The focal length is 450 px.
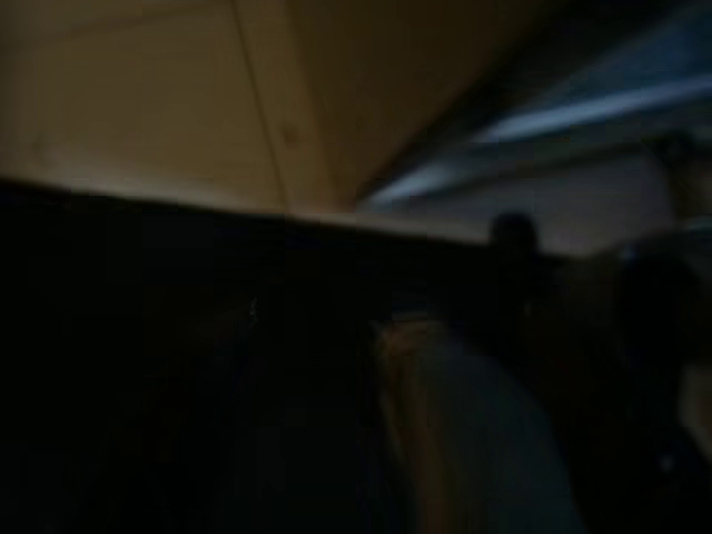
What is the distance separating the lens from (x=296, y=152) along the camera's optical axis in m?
0.675

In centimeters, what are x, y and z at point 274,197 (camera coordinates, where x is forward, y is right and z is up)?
(68.0, -12.4, 10.7)

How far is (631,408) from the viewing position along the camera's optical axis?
6.7cm

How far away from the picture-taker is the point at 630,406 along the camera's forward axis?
6.7 centimetres

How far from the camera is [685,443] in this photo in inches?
2.67

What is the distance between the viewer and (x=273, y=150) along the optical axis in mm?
675

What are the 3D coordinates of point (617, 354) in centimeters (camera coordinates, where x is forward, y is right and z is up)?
(6.7, 3.9, -1.3)

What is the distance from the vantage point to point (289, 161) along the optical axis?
0.678 meters

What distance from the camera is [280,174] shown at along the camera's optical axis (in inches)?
26.70

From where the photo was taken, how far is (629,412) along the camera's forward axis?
0.221ft

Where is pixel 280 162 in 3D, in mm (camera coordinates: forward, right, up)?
(677, -114, 159)

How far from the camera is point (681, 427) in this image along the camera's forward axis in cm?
6.8
